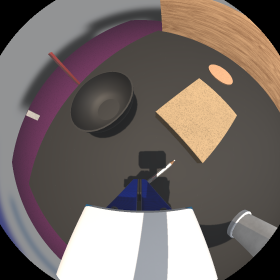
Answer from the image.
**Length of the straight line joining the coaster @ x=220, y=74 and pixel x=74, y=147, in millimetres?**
It comes to 512 millimetres.

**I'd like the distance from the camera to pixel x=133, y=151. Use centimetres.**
Depth: 21.1 centimetres.

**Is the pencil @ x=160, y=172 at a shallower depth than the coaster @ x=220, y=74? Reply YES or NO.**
YES

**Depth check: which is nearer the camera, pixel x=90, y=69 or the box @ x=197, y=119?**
The box @ x=197, y=119 is the nearer one.

